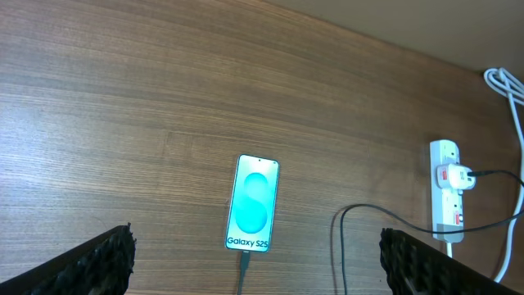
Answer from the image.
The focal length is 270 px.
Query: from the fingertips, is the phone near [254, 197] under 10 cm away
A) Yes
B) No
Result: B) No
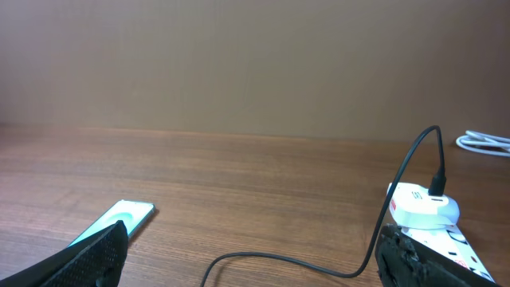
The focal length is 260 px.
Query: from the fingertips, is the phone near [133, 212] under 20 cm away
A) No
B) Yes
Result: A) No
